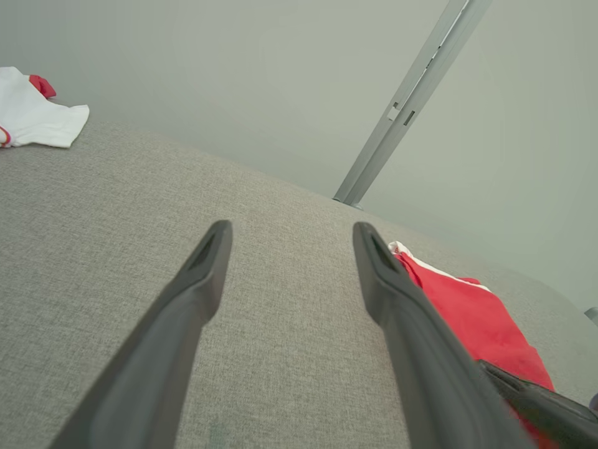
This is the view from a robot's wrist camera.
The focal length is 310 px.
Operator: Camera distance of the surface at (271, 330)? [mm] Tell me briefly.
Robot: That's 217 millimeters.
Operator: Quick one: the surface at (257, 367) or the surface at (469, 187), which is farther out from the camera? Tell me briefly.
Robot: The surface at (469, 187), by depth.
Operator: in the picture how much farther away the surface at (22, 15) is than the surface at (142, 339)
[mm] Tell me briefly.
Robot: About 452 millimeters further away.
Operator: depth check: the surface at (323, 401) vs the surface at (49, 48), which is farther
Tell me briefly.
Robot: The surface at (49, 48).
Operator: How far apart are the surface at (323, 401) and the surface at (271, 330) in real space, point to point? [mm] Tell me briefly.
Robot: About 55 millimeters.
